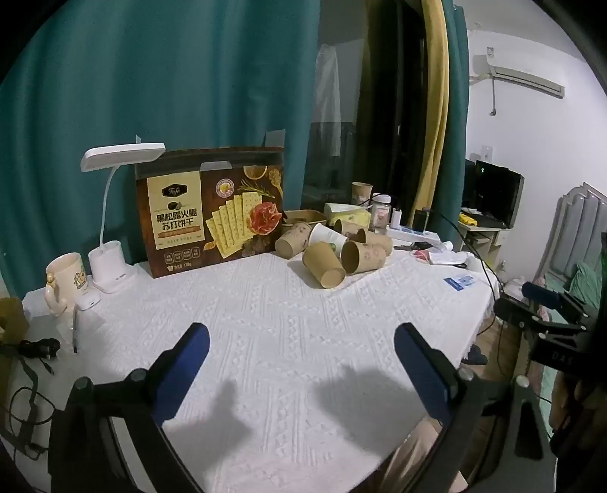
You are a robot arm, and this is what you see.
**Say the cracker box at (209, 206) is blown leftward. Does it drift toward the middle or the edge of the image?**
the edge

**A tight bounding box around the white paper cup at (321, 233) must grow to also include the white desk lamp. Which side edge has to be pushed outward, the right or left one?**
left

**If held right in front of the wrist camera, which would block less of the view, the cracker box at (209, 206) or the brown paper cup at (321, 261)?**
the brown paper cup

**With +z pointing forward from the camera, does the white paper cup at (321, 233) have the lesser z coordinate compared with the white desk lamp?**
no

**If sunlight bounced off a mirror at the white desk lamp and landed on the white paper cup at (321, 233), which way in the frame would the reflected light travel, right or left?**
right

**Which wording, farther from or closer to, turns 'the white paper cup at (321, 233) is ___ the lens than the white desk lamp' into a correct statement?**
farther from

